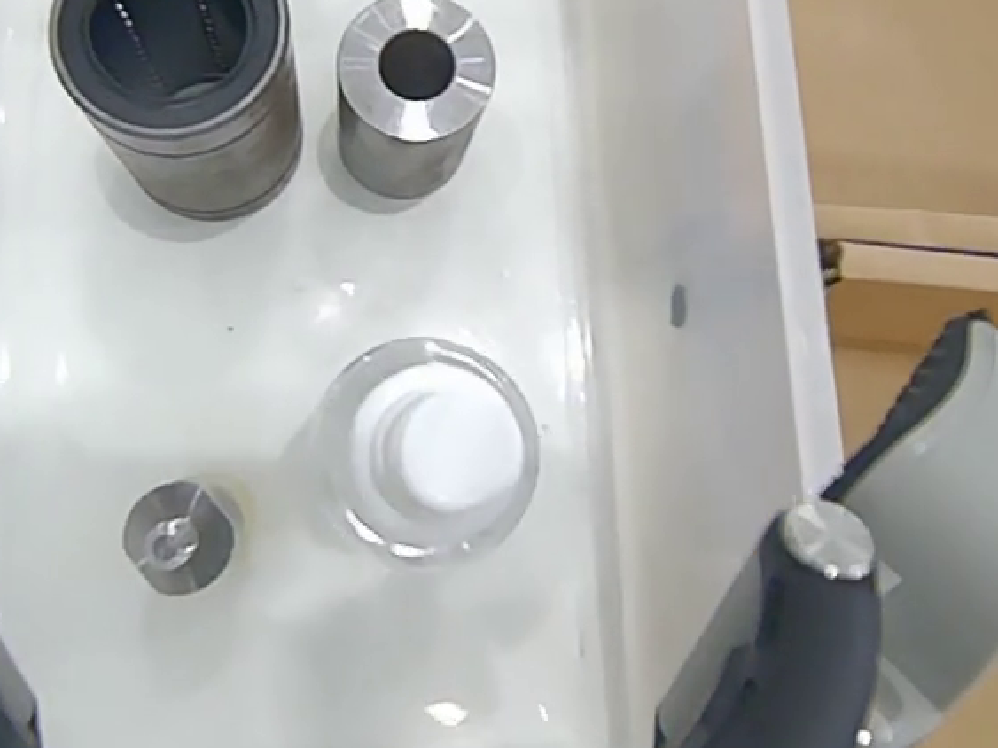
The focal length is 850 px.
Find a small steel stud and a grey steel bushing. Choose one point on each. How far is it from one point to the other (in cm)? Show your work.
Small steel stud: pixel (176, 529), depth: about 18.6 cm
Grey steel bushing: pixel (417, 87), depth: about 21.4 cm
Difference across the image: about 11.7 cm
Depth difference = 21.4 - 18.6 = 2.8 cm
Total distance = sqrt(difference across the image^2 + depth difference^2) = sqrt(11.7^2 + 2.8^2) = 12.0 cm
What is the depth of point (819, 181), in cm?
25.4
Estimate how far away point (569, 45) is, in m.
0.260
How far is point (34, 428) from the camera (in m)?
0.236
